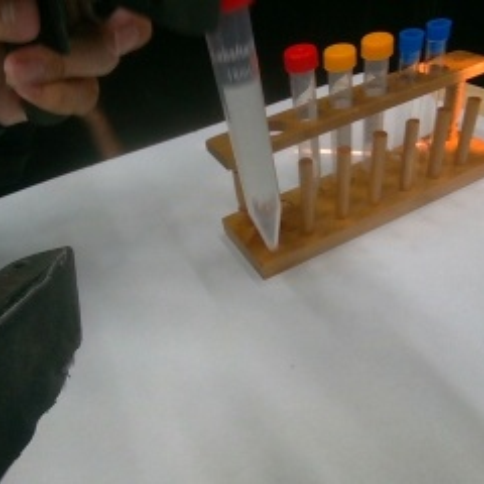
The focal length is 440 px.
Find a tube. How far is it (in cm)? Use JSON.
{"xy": [247, 122], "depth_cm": 16.9}
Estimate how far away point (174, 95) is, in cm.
103.5
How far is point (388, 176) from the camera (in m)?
0.357
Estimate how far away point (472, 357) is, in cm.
24.1
